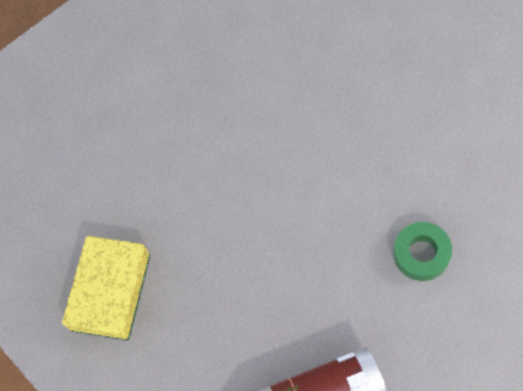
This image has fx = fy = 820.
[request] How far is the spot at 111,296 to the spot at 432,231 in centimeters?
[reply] 36.2 cm
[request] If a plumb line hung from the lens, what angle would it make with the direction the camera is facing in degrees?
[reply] 25°
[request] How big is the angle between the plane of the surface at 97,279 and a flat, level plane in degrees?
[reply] 0°
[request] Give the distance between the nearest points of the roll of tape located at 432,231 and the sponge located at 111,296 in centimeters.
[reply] 27.8 cm
